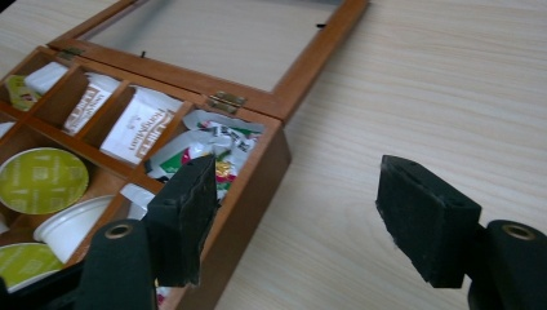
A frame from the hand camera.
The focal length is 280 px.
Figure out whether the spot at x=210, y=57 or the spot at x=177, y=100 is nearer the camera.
the spot at x=177, y=100
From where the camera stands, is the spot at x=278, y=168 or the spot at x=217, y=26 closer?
the spot at x=278, y=168
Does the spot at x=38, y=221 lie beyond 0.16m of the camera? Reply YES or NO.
YES
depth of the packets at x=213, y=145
0.174m
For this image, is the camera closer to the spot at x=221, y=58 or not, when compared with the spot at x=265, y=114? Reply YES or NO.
NO
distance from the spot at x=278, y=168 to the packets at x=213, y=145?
0.045m
